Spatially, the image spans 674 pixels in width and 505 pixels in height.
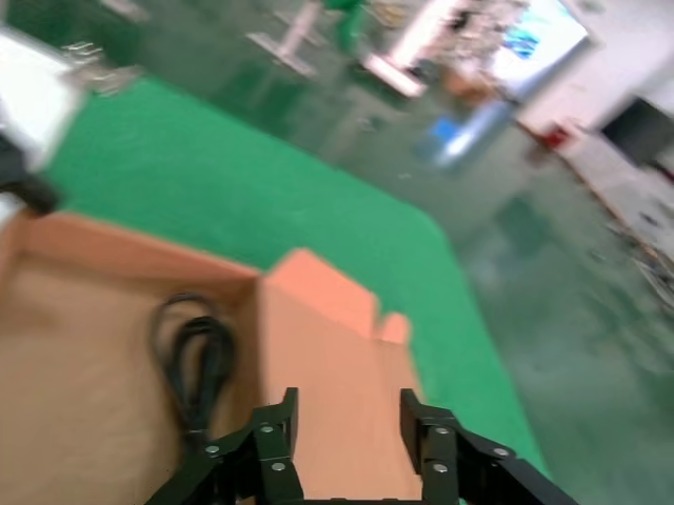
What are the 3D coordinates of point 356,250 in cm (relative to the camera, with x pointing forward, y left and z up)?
(57.9, -2.4, 0.6)

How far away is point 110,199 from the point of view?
399 millimetres

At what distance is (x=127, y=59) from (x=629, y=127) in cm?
641.3

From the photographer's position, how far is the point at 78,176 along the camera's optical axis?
0.40m

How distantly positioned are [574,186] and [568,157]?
520mm

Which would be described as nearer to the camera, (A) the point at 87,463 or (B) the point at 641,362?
(A) the point at 87,463

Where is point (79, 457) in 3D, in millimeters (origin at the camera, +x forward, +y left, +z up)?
(252, 160, -125)

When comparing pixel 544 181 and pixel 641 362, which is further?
pixel 544 181

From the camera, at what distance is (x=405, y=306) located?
21.85 inches

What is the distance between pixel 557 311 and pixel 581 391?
2.290ft

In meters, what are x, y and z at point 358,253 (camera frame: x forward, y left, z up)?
(0.576, -0.027, 0.003)

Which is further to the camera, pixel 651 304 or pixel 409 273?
pixel 651 304

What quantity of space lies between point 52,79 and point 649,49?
6.99m

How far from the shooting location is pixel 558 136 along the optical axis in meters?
6.15

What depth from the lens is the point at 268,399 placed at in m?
0.29

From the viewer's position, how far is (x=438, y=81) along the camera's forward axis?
17.318 ft

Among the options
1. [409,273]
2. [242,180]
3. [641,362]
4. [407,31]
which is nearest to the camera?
[242,180]

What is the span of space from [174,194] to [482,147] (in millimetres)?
4802

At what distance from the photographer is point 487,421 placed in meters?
0.49

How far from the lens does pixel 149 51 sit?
6.462 ft

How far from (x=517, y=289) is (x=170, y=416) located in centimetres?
279.5

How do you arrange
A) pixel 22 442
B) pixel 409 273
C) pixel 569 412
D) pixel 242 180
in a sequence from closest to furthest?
pixel 22 442 < pixel 242 180 < pixel 409 273 < pixel 569 412

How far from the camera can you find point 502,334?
7.389 feet
